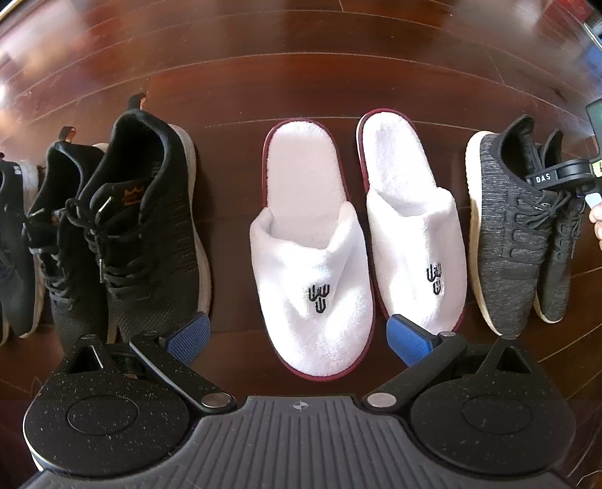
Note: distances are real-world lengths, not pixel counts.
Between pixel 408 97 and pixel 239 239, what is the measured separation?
0.985 ft

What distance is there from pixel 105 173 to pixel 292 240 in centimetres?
19.7

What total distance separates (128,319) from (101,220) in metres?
0.104

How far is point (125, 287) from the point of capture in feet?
0.704

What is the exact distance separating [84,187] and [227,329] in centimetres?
20.6

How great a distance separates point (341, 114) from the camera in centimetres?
31.7

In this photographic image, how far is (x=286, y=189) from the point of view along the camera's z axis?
283mm

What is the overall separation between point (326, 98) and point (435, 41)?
27.8 cm

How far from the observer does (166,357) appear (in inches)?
3.06

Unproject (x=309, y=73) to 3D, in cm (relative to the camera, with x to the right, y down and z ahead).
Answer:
(1.1, -24.2, 32.0)

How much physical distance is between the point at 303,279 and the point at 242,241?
0.291ft

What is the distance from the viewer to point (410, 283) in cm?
25.5

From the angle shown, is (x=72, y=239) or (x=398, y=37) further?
(x=398, y=37)

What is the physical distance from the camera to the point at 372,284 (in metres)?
0.277

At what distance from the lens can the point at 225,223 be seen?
0.965 feet

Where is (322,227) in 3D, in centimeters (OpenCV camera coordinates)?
(2.1, -2.5, 26.9)

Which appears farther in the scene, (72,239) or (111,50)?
(111,50)

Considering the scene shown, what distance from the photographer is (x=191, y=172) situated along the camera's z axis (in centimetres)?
27.6

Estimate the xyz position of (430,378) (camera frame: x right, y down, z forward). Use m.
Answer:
(0.037, 0.035, 0.067)

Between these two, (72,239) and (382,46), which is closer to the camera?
(72,239)

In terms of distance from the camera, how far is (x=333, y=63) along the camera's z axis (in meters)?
0.324
